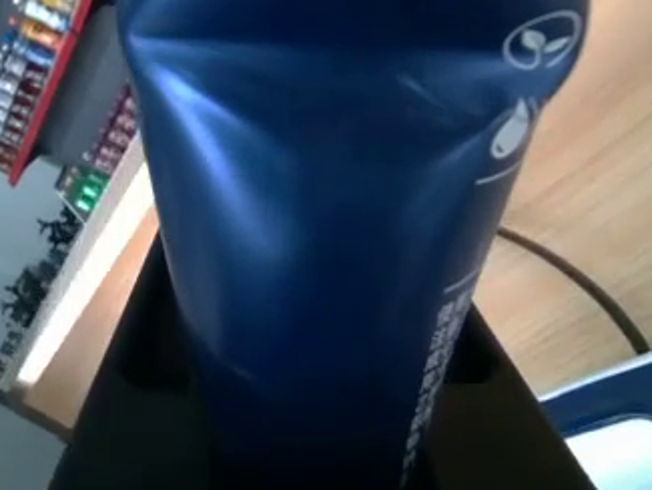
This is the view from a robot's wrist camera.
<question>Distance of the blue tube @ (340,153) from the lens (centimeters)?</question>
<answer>5.0</answer>
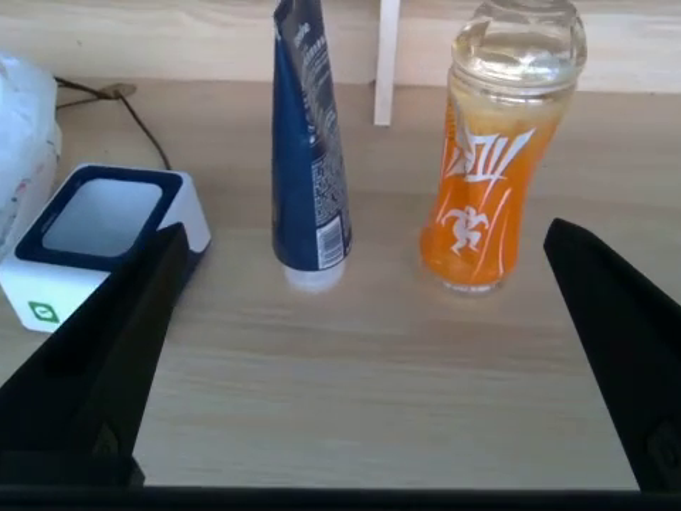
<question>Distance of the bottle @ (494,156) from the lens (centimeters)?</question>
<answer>26.0</answer>
